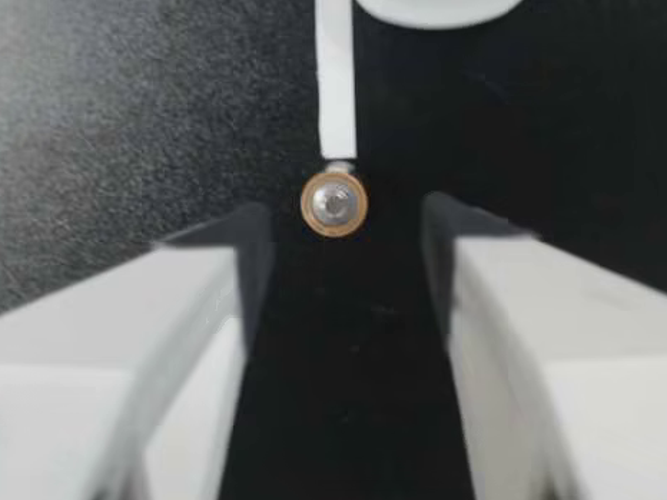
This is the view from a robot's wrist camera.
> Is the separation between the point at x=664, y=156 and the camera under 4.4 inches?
no
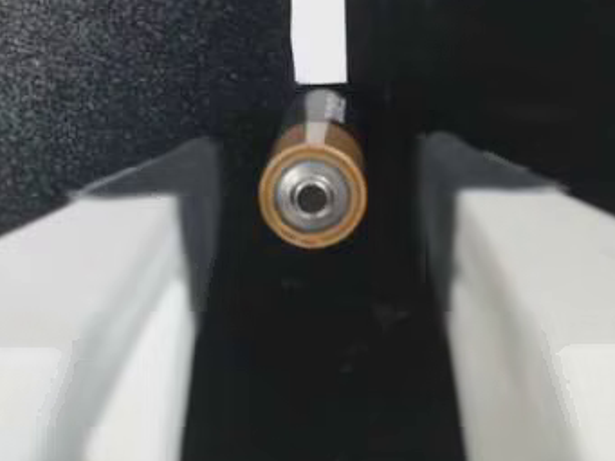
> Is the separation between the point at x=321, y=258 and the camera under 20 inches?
yes
